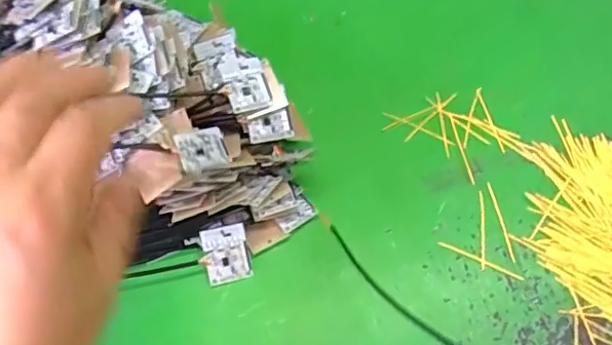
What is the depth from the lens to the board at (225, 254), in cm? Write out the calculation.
Edges: (220, 226), (231, 282)
True span parallel to the image plane ~ 3.4 cm
Span in the image = sqrt((231 - 220)**2 + (282 - 226)**2) = 57 px
Focal length ~ 580 px
Distance = focal length * true span / span in the image = 580 * 3.4 / 57 = 34.6 cm
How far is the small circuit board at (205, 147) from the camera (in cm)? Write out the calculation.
Edges: (179, 157), (225, 144)
True span parallel to the image plane ~ 2.5 cm
Span in the image = sqrt((225 - 179)**2 + (157 - 144)**2) = 48 px
Distance = focal length * true span / span in the image = 580 * 2.5 / 48 = 30.2 cm
